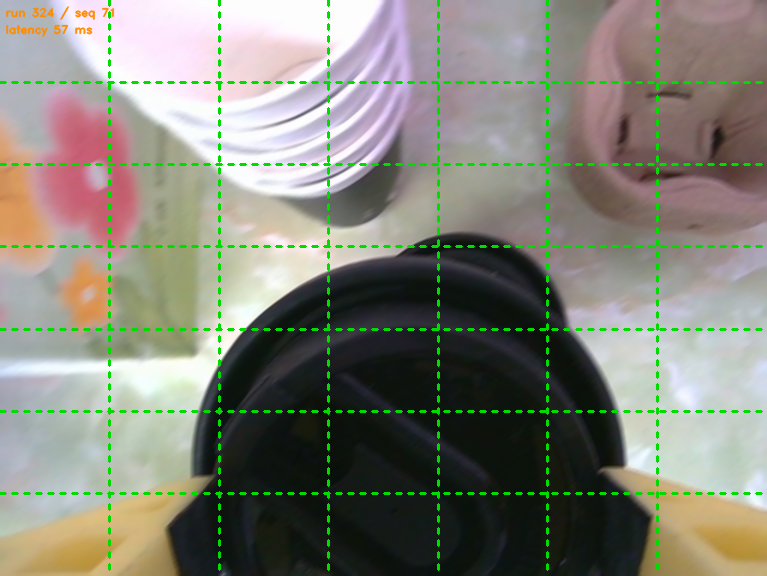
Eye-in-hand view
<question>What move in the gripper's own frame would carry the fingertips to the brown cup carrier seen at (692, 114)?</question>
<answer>0.149 m to the right; 0.056 m up; 0.199 m forward.</answer>
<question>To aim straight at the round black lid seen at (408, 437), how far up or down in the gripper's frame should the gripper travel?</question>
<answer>0.016 m up.</answer>
